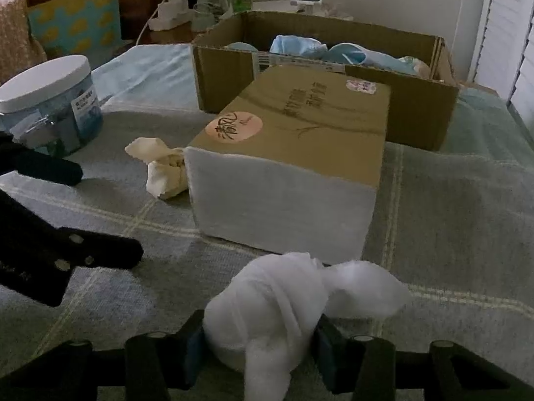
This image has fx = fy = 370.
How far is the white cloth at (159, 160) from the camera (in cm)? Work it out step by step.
Actual span ≈ 4.2 cm
Opposite edges: (147, 137), (178, 194)
Span in pixels = sqrt((178 - 147)^2 + (194 - 137)^2) = 65 px
Distance from the camera = focal length * actual span / span in pixels = 370 * 4.2 / 65 = 23.9 cm
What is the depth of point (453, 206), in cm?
22.6
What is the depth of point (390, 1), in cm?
77.4
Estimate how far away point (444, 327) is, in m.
0.165
